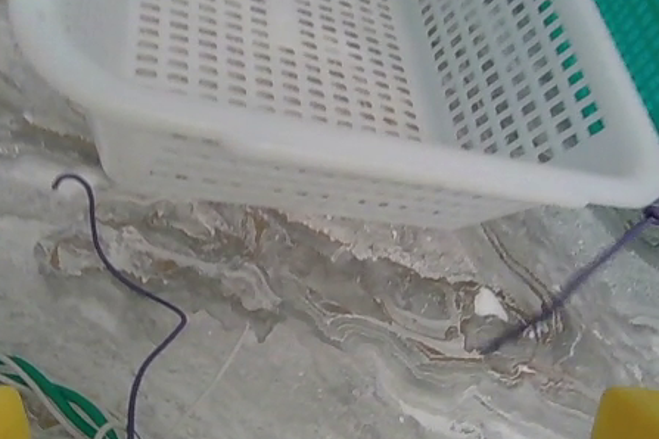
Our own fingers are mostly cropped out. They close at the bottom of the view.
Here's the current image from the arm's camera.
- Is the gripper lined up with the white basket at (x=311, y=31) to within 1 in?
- Yep
